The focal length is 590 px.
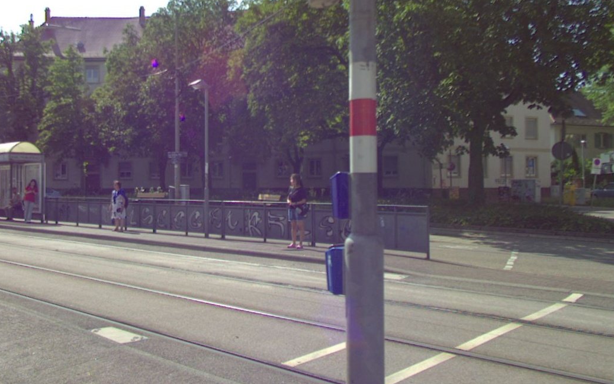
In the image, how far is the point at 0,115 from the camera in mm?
45745

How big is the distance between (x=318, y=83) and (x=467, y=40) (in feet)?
30.4

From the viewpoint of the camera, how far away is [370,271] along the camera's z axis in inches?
401

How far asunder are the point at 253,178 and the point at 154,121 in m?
20.1

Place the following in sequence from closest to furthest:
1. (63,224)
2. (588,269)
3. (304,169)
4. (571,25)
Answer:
(588,269)
(571,25)
(63,224)
(304,169)

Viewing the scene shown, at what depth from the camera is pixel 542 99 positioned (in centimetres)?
2009

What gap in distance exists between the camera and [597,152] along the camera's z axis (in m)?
61.4

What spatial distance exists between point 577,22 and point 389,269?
40.9ft

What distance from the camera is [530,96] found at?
21.3m

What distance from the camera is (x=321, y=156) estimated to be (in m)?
50.6

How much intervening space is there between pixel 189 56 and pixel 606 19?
70.5ft

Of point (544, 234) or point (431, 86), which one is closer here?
point (544, 234)

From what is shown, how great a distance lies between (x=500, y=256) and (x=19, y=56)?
4402cm

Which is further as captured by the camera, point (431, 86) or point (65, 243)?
point (431, 86)

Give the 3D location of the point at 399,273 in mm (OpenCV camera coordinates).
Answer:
(1443, 1265, 9944)

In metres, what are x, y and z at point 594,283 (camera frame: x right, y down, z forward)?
(4.04, 1.26, 9.34)

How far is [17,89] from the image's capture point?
49.4 metres

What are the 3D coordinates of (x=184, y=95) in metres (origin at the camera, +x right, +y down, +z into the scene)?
(-6.62, -5.06, 31.20)

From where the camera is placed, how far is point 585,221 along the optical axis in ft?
60.9

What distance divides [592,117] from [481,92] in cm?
4729

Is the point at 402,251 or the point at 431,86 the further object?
the point at 431,86

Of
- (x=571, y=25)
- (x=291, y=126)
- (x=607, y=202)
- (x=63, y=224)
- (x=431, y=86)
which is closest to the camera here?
(x=571, y=25)

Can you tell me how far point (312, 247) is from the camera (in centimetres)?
1351
